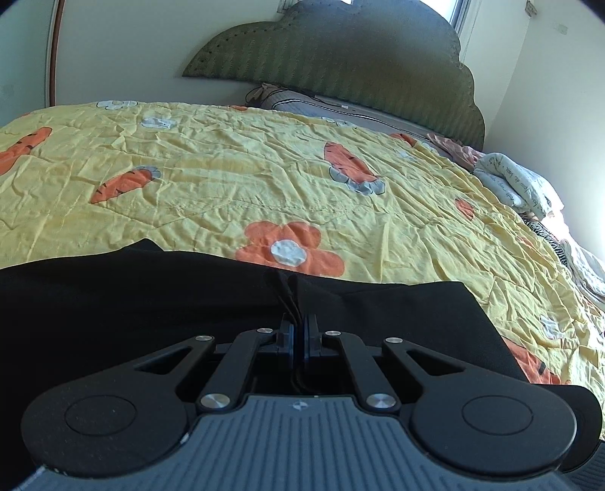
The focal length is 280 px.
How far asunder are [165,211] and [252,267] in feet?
0.398

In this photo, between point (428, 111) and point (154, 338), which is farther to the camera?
point (428, 111)

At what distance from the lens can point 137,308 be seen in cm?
16.4

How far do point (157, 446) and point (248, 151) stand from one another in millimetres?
427

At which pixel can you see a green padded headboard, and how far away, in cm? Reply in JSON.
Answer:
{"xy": [340, 64], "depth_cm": 122.6}

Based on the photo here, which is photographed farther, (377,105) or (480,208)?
(377,105)

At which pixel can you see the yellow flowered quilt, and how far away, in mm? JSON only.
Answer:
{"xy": [227, 181], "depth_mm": 331}

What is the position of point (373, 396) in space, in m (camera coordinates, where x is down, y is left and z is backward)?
(0.036, -0.018, -0.062)

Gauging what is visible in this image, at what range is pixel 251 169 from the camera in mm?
367

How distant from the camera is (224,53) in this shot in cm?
105.8

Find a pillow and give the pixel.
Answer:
[321,106]

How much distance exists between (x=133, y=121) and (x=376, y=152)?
1.714 ft

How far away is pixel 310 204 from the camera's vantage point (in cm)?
33.7

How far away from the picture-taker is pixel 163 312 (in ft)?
0.557

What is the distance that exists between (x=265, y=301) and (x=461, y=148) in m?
1.318

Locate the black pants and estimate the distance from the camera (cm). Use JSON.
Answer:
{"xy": [114, 302], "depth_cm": 15.9}

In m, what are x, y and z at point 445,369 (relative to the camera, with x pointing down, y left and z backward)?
(0.036, -0.046, -0.074)

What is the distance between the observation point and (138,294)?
171mm

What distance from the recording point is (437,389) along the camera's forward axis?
6.1cm

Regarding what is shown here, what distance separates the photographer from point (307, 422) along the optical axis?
0.177 ft

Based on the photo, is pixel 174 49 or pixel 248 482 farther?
pixel 174 49
